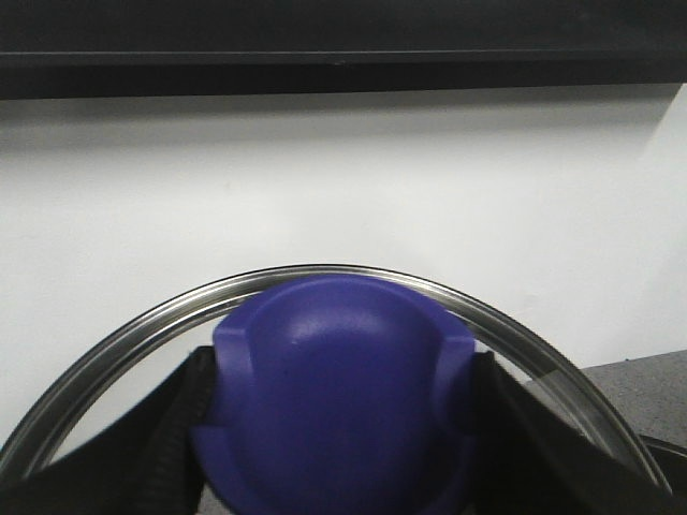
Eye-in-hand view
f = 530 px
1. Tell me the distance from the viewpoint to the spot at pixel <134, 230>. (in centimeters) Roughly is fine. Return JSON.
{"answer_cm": 36}
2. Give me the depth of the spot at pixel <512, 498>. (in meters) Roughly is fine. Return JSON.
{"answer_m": 0.09}
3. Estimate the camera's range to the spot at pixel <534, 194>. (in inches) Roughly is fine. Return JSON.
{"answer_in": 17}
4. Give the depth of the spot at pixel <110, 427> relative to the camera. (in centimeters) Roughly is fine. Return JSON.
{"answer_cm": 8}
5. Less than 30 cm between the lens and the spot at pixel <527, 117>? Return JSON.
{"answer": false}
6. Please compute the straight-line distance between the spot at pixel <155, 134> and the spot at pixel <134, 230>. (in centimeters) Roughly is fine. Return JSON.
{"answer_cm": 7}
